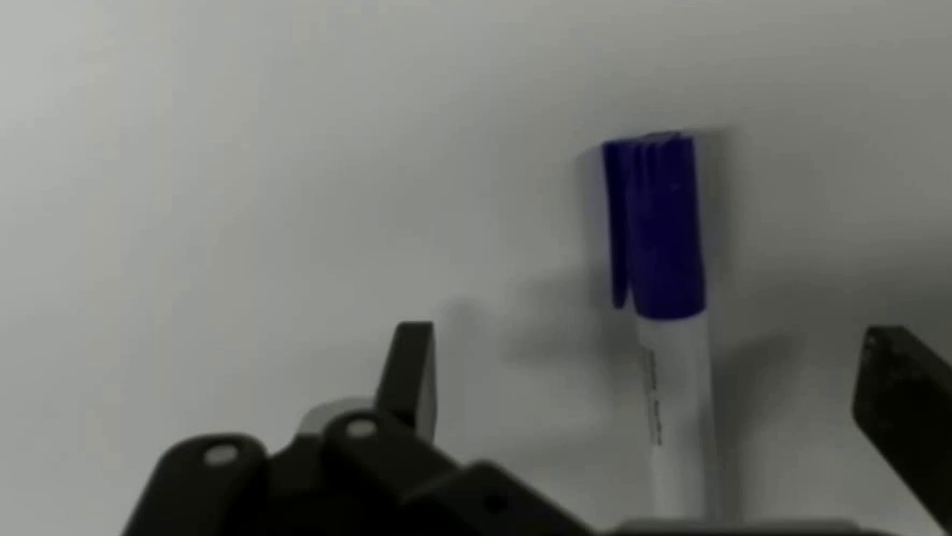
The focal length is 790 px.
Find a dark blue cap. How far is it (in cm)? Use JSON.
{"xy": [650, 161], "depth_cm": 16.0}
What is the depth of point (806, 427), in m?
0.19
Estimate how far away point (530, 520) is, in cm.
8.9
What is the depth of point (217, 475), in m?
0.10
